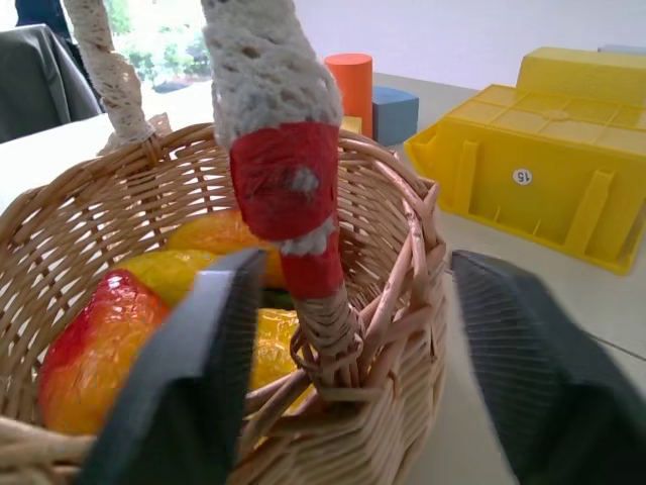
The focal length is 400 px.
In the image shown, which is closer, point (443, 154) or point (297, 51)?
point (297, 51)

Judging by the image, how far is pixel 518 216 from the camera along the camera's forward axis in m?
0.294

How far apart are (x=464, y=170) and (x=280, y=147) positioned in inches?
10.59

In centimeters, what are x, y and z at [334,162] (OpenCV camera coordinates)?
(0.3, -1.5, 7.4)

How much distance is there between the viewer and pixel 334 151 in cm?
7.3

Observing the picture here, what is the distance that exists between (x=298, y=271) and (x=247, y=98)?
34mm

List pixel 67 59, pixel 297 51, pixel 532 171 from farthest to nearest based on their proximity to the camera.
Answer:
pixel 67 59, pixel 532 171, pixel 297 51

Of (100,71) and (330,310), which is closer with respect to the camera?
(330,310)

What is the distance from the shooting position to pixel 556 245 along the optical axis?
27.9 centimetres

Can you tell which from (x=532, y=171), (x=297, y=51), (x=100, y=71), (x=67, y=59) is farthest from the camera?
(x=67, y=59)

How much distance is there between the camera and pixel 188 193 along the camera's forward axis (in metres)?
0.253

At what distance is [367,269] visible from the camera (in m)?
0.229

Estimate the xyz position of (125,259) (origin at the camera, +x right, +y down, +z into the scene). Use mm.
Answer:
(-116, 10, 241)

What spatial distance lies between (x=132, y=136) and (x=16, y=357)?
0.124 metres

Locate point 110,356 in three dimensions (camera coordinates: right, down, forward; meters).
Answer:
(-0.079, 0.044, 0.152)

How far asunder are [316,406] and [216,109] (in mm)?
71

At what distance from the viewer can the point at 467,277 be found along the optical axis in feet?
0.303

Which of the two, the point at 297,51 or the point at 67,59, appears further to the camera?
the point at 67,59

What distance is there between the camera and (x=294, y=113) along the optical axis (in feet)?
0.219

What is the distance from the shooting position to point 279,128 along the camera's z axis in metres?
0.067

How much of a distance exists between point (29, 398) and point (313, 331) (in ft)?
0.548

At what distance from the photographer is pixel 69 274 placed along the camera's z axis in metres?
0.213
